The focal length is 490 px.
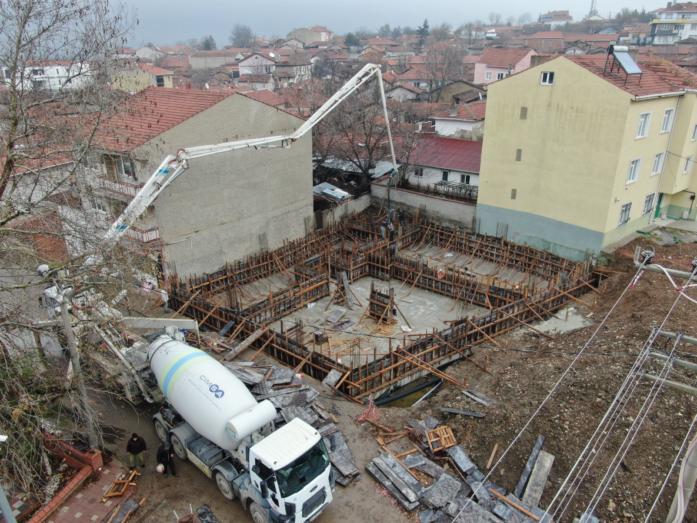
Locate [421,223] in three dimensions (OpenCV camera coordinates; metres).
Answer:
(4.40, -2.30, 29.80)

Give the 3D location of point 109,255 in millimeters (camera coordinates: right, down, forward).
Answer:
(-5617, -151, 11584)

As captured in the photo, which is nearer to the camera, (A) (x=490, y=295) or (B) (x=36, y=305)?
(B) (x=36, y=305)

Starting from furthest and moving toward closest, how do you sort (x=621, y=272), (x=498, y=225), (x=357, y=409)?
(x=498, y=225), (x=621, y=272), (x=357, y=409)

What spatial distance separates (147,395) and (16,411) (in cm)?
469

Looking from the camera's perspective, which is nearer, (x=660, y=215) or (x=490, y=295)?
(x=490, y=295)

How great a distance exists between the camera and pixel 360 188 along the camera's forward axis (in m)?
33.2

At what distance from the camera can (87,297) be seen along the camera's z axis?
14104 millimetres

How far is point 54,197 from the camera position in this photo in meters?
14.3

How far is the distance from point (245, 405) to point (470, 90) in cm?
5330

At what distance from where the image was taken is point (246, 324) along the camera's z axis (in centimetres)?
1865

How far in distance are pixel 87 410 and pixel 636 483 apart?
12624mm

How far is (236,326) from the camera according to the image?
19.0 m

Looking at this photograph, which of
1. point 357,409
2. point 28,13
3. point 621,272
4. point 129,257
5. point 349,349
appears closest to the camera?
point 28,13

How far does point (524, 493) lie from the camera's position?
37.2 feet

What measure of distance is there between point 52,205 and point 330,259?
47.9ft

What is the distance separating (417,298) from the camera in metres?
23.0

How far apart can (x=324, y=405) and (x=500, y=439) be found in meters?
4.98

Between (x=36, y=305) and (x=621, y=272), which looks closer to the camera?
(x=36, y=305)

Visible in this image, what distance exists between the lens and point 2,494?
730 centimetres

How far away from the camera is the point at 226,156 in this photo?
905 inches

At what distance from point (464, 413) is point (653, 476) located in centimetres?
464

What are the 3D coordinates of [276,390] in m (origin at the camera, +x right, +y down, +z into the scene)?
(-2.09, 3.76, 14.42)
